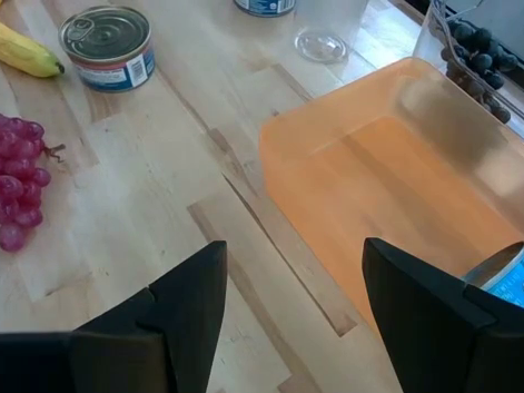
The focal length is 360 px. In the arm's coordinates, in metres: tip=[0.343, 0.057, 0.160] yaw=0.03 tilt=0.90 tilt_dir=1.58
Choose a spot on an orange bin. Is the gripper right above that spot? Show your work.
Orange bin: at (397, 166)
Where the gripper would land: (278, 349)
Gap right in the image: about 0.118 m
Gap up in the image: about 0.167 m
Image right, in the arm's axes = (cos(yaw), sin(yaw)) = (cos(0.03), sin(0.03)) = (1.000, 0.030)
Image up, in the arm's axes = (-sin(yaw), cos(yaw)) = (-0.030, 1.000)
Move = gap right * image right + gap up * image up = 0.118 * (1.000, 0.030) + 0.167 * (-0.030, 1.000) = (0.113, 0.171) m
Goal = tip + move = (0.343, 0.057) + (0.113, 0.171) = (0.456, 0.228) m
Distance to move = sqrt(0.113^2 + 0.171^2) = 0.205 m
Lined up (within 0.02 m)? 0.205 >= 0.02, so no
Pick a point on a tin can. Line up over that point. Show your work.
Tin can: at (106, 33)
Where the gripper would land: (278, 349)
Gap right in the image: about -0.168 m
Gap up in the image: about 0.278 m
Image right, in the arm's axes = (cos(yaw), sin(yaw)) = (cos(0.03), sin(0.03)) = (1.000, 0.030)
Image up, in the arm's axes = (-sin(yaw), cos(yaw)) = (-0.030, 1.000)
Move = gap right * image right + gap up * image up = -0.168 * (1.000, 0.030) + 0.278 * (-0.030, 1.000) = (-0.176, 0.273) m
Goal = tip + move = (0.343, 0.057) + (-0.176, 0.273) = (0.167, 0.330) m
Distance to move = sqrt((-0.176)^2 + 0.273^2) = 0.325 m
Already lined up (within 0.02 m)? 0.325 >= 0.02, so no
